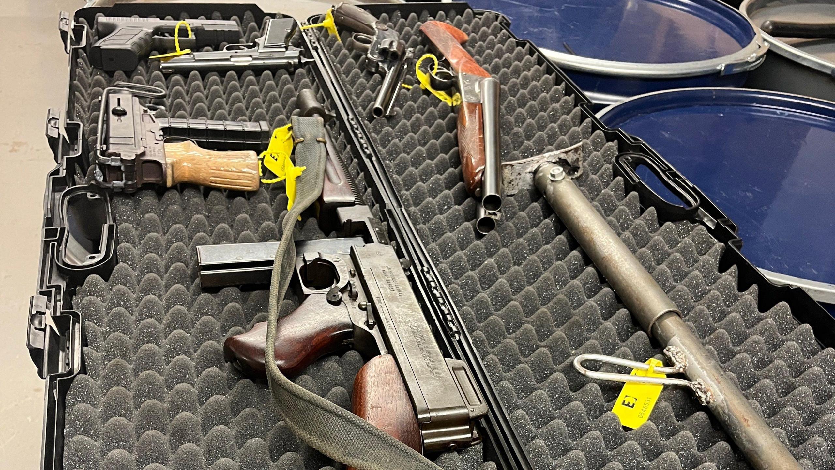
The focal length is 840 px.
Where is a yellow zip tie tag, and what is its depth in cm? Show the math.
Pixel: (281, 162)
Edge pixels: (276, 129), (299, 219)
Span in the image = sqrt((299 - 276)**2 + (219 - 129)**2) = 93 px
Physical span ~ 10.8 cm
Distance = focal length * physical span / span in the image = 840 * 10.8 / 93 = 97.5 cm
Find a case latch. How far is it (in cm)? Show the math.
Pixel: (37, 331)
Edge pixels: (37, 374), (38, 294)
Span in the image = sqrt((38 - 37)**2 + (374 - 294)**2) = 80 px
Physical span ~ 6.9 cm
Distance = focal length * physical span / span in the image = 840 * 6.9 / 80 = 72.5 cm
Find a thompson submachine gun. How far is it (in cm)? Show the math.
Pixel: (357, 321)
Edge pixels: (277, 243), (467, 444)
Span in the image = sqrt((467 - 277)**2 + (444 - 243)**2) = 277 px
Physical span ~ 24.9 cm
Distance = focal length * physical span / span in the image = 840 * 24.9 / 277 = 75.5 cm
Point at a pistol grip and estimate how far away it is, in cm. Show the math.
Pixel: (293, 338)
Edge pixels: (226, 360), (350, 318)
Span in the image = sqrt((350 - 226)**2 + (360 - 318)**2) = 131 px
Physical span ~ 11.6 cm
Distance = focal length * physical span / span in the image = 840 * 11.6 / 131 = 74.4 cm
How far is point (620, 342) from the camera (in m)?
0.83
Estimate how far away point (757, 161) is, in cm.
107.9
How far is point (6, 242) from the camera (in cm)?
128.5
